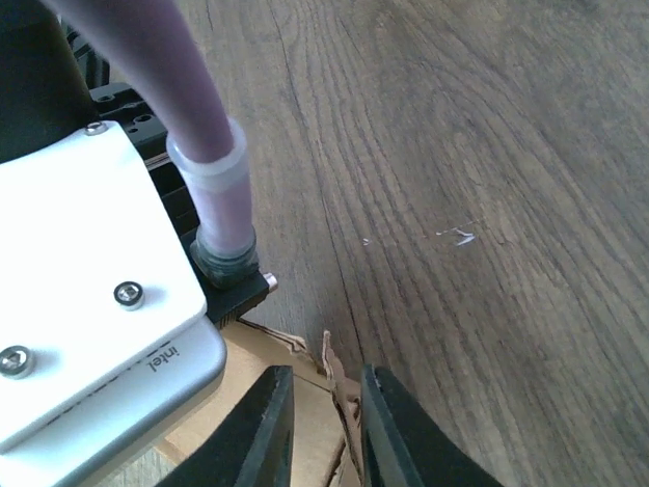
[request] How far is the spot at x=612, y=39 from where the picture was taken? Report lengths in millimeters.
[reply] 298 millimeters
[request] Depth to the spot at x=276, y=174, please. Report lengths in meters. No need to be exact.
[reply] 0.31 meters
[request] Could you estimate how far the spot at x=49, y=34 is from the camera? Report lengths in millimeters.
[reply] 94 millimeters
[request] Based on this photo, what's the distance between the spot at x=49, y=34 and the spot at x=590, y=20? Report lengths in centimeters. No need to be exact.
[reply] 37 centimeters
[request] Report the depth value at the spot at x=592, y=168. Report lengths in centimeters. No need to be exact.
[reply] 26 centimeters
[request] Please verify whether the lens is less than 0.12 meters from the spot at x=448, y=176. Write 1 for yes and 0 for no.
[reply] 0
